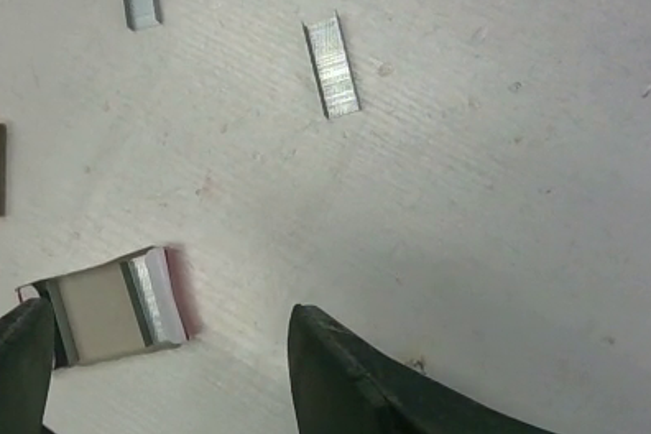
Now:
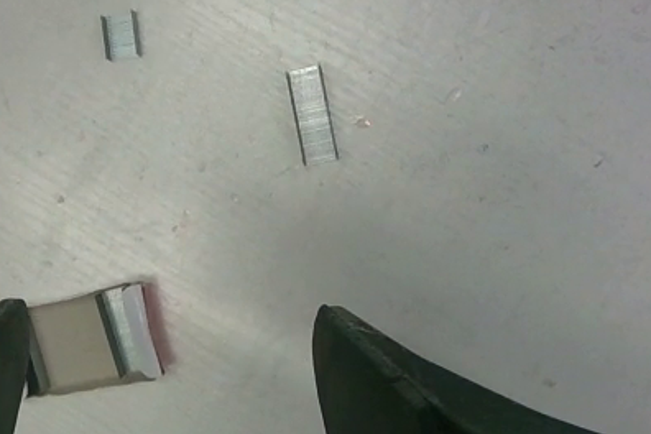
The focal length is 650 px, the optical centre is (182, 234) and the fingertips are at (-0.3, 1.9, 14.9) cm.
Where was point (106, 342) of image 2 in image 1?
[132, 312]
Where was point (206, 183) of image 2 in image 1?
[228, 144]
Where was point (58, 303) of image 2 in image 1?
[85, 272]
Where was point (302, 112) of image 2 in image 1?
[321, 65]
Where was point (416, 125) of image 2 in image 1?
[442, 69]
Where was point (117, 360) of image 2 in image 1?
[143, 330]
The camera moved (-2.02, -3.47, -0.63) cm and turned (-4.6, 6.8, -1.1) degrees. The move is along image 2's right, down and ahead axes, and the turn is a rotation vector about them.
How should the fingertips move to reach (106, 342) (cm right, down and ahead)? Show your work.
Same point in image 1: (132, 312)
Lens distortion: small
Without the rotation = (132, 312) rotated by (4.6, -6.8, 1.1) degrees = (53, 259)
Shift in y = 259 − 342 = -83 px
Pixels from centre = 259 − 234 = 25 px
Depth = (focal length × move down − pixels from centre × move ahead) / shift = (650 × (-3.47) − 25 × (-0.63)) / (-83) = (-2255.5 − (-15.75)) / (-83) = -2239.75 / (-83) = 27.0 cm
Right of the camera = (x − centre x) × depth / focal length = (106 − 182) × 27.0 / 650 = -3.2 cm
Down from the camera = (y − centre y) × depth / focal length = (342 − 234) × 27.0 / 650 = 4.5 cm
From the fingertips = (right, down, depth) − fingertips = (-3.2, 4.5, 27.0) − (-0.3, 1.9, 14.9) = (-2.9, 2.6, 12.1) cm
Is that point where the fingertips would close? no
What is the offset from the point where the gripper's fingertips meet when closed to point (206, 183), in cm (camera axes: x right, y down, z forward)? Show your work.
Same point in image 1: (228, 144)
Lens distortion: small
Without the rotation = (228, 144) rotated by (4.6, -6.8, 1.1) degrees = (153, 90)
Shift in y = 90 − 183 = -93 px
Pixels from centre = 90 − 234 = -144 px
Depth = (focal length × move down − pixels from centre × move ahead) / shift = (650 × (-3.47) − (-144) × (-0.63)) / (-93) = (-2255.5 − 90.72) / (-93) = -2346.22 / (-93) = 25.2 cm
Right of the camera = (x − centre x) × depth / focal length = (206 − 182) × 25.2 / 650 = 0.9 cm
Down from the camera = (y − centre y) × depth / focal length = (183 − 234) × 25.2 / 650 = -2.0 cm
From the fingertips = (right, down, depth) − fingertips = (0.9, -2.0, 25.2) − (-0.3, 1.9, 14.9) = (1.2, -3.9, 10.3) cm
Is that point where the fingertips would close? no
